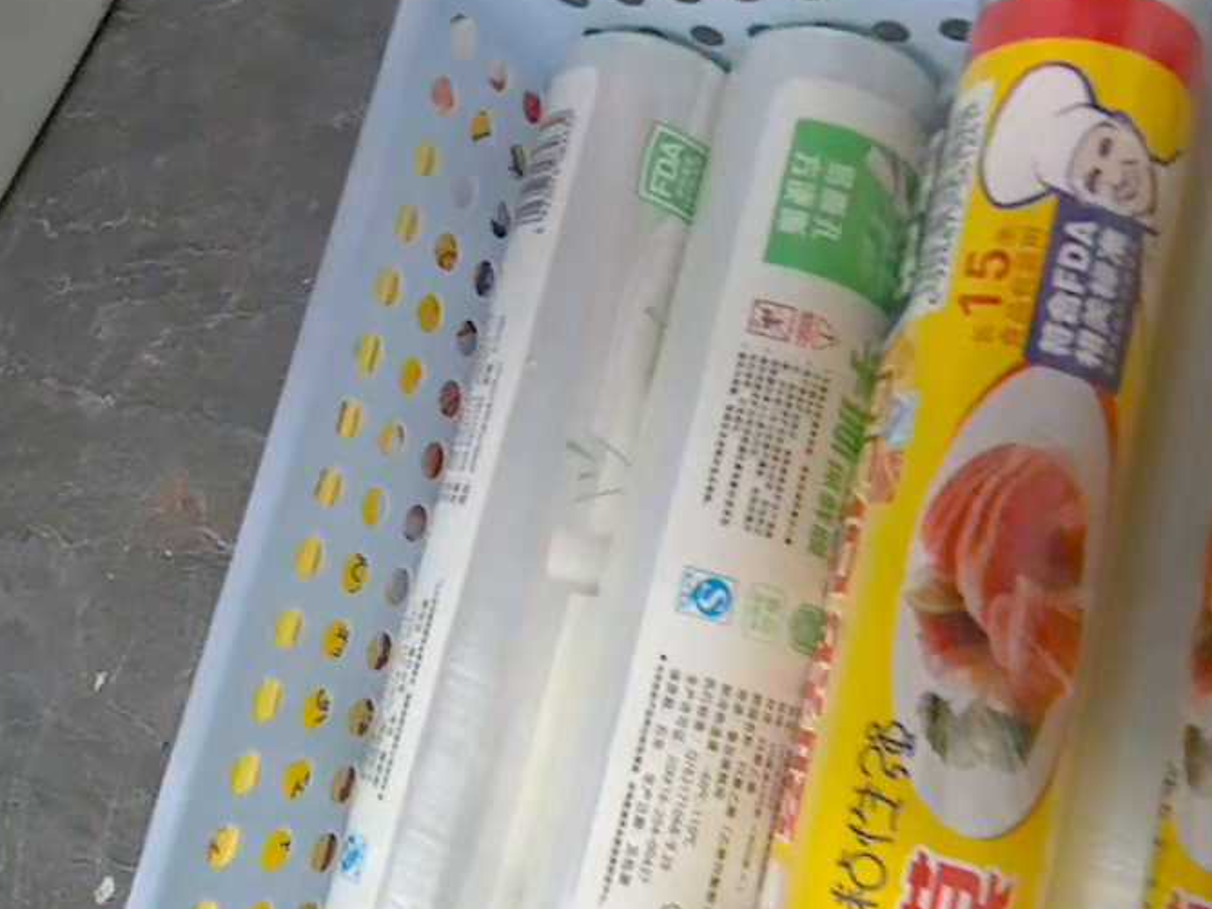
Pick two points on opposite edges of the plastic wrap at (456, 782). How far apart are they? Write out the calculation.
Actual span ~ 3.6 cm
Edges: (365, 759), (521, 799)
Span in pixels = sqrt((521 - 365)**2 + (799 - 759)**2) = 161 px
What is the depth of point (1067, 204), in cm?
19.9
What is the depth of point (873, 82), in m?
0.262
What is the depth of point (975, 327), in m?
0.200
